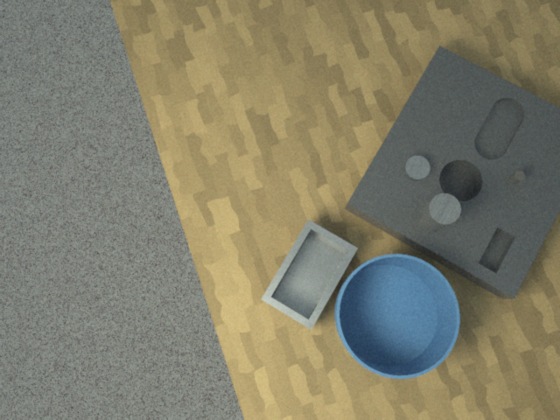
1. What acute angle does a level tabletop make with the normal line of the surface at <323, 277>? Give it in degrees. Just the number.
90
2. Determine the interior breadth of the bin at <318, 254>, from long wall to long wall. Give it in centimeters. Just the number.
4.2
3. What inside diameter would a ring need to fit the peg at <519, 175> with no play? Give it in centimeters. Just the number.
1.0
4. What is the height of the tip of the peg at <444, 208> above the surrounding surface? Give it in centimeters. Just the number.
5.2
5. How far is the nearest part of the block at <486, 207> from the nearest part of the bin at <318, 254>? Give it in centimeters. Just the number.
3.6
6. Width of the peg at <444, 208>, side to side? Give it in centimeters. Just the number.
2.9
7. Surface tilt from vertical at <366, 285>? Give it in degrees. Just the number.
90
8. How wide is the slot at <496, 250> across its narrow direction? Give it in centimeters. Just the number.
2.0
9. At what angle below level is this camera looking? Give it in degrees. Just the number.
79
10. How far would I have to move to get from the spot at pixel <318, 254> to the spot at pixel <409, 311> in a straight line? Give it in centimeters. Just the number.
10.9
